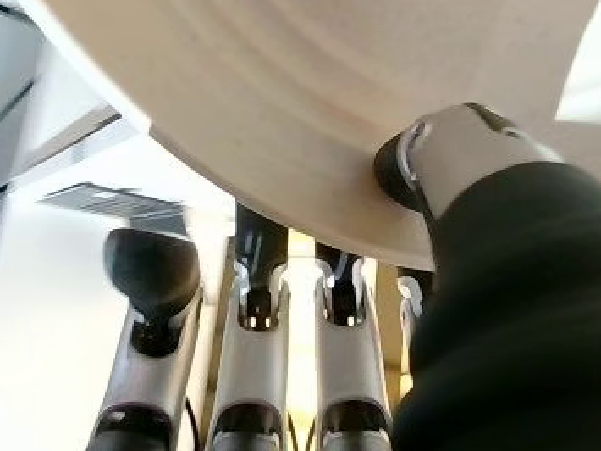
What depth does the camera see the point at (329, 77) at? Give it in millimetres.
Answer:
About 124 millimetres
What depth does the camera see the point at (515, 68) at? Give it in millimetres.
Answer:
About 133 millimetres
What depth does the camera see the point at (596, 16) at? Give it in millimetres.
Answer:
About 127 millimetres
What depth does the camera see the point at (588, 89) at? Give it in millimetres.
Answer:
About 133 millimetres
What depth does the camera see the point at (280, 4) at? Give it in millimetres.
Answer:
About 116 millimetres
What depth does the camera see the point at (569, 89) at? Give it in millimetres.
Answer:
About 134 millimetres
